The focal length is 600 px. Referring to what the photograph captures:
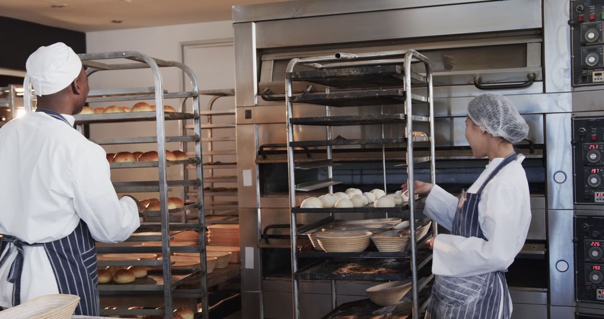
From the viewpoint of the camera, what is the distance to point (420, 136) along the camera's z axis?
275 cm

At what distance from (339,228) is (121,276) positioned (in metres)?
1.33

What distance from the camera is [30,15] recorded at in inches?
237

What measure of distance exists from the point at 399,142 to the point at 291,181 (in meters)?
0.52

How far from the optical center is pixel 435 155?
353 cm

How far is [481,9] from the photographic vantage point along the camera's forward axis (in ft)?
11.4

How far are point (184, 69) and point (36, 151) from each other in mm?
1537

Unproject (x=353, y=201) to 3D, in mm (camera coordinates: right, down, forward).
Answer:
(227, 185, 2668)

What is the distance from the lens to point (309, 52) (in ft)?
12.7

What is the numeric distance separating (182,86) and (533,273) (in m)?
4.29

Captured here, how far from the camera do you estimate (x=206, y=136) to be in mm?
6707

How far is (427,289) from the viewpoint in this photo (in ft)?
10.4

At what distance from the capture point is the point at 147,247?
11.1 feet

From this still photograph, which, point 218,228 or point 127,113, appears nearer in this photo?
point 127,113

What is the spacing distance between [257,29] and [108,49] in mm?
3686

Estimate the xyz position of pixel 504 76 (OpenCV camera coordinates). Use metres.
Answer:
(1.15, -0.47, 3.42)

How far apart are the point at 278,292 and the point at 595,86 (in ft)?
7.35

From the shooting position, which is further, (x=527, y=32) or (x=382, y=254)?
(x=527, y=32)

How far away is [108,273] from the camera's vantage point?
3.52m

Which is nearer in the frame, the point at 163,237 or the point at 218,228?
the point at 163,237

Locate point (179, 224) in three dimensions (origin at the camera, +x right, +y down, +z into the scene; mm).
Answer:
(-727, 386, 3562)

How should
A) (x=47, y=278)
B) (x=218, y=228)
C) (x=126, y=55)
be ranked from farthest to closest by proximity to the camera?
(x=218, y=228), (x=126, y=55), (x=47, y=278)

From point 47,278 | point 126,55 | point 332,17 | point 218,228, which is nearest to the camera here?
point 47,278
